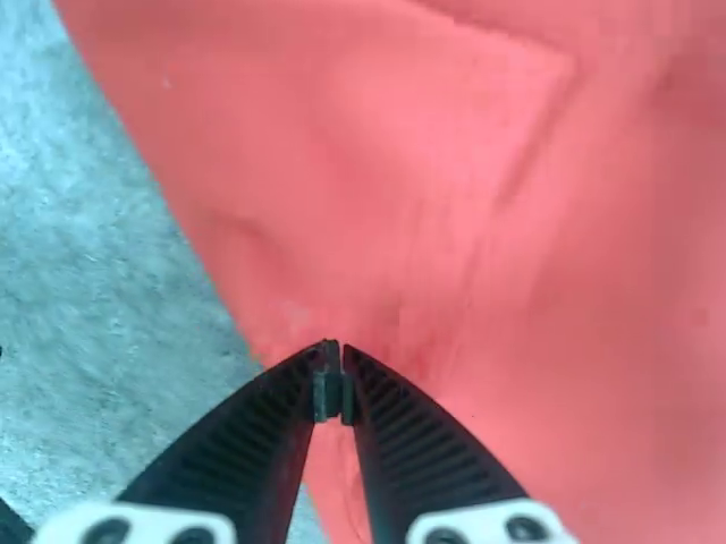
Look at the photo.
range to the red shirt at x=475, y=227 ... 130 millimeters
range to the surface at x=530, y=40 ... 106 millimeters
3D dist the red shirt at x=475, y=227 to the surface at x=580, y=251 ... 29 millimeters
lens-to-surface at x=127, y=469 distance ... 190 millimeters
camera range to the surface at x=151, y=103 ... 112 millimeters
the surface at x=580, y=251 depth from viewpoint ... 133 millimeters
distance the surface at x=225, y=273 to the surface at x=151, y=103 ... 46 millimeters
